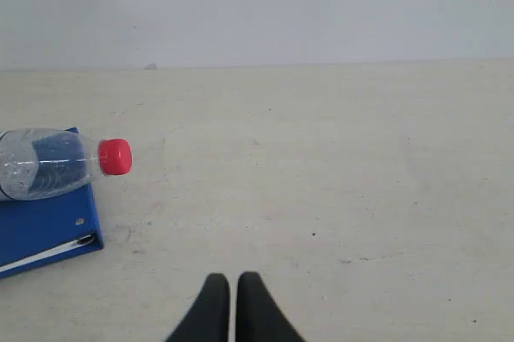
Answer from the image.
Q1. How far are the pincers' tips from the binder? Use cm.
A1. about 30.8 cm

